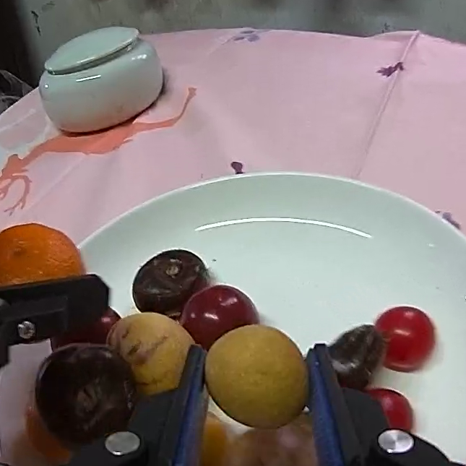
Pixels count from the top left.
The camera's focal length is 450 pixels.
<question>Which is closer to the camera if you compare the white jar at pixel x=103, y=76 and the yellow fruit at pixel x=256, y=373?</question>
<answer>The yellow fruit is closer to the camera.</answer>
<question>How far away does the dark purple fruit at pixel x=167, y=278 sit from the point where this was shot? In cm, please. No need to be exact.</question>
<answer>Close to 23 centimeters.</answer>
